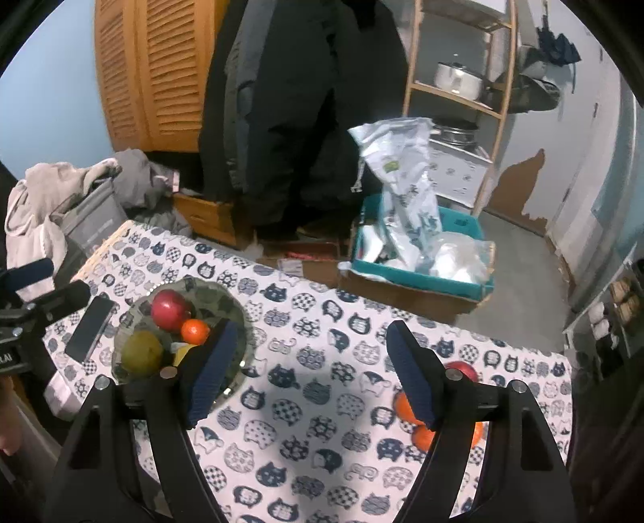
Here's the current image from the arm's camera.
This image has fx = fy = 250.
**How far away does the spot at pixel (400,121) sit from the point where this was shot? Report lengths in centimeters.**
44.8 cm.

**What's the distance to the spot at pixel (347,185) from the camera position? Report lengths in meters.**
Depth: 0.582 m.

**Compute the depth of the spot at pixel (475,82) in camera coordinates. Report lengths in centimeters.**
That's 45.0 cm.

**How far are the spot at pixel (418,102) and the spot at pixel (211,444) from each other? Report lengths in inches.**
It comes to 44.0 in.

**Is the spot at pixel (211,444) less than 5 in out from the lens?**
no

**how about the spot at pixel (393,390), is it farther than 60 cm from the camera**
no

